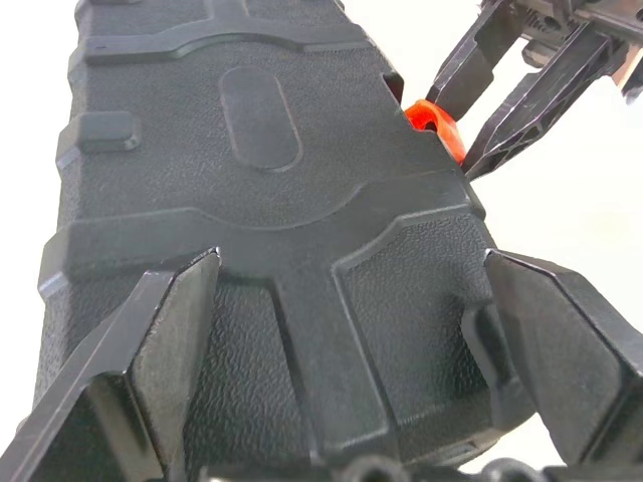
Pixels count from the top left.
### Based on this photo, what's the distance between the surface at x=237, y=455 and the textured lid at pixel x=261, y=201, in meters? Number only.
0.068

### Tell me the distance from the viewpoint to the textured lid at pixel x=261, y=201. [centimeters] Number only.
12.0

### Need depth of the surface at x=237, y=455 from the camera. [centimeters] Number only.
8.3

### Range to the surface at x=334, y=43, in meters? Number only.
0.171

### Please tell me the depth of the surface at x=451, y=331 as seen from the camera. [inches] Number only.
4.0

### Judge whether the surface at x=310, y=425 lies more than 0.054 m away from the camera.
yes

